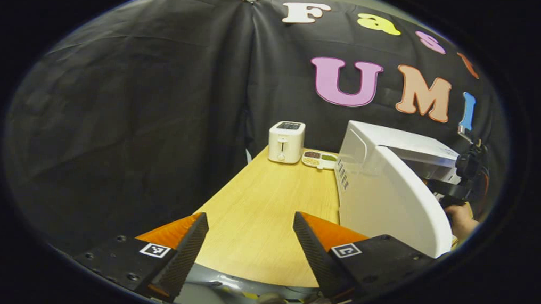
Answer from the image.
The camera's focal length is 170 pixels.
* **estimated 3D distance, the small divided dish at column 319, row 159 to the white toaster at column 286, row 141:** 187 mm
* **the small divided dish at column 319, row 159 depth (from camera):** 688 mm
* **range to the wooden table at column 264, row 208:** 405 mm
